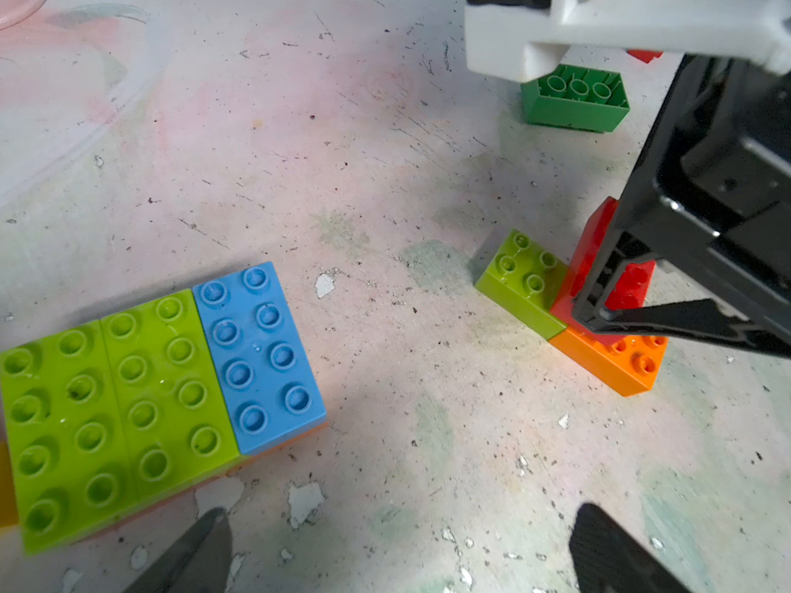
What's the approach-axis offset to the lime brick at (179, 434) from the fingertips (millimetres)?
36 millimetres
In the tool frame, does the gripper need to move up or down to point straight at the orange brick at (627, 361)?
down
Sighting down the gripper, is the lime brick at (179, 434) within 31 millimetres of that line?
no
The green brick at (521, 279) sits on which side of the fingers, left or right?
right
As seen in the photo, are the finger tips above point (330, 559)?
yes
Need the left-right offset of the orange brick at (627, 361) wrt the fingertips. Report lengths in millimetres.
right by 108 millimetres
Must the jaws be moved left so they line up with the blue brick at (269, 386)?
yes
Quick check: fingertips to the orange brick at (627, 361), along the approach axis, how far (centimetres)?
9 centimetres
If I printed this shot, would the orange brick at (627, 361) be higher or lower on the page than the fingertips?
higher
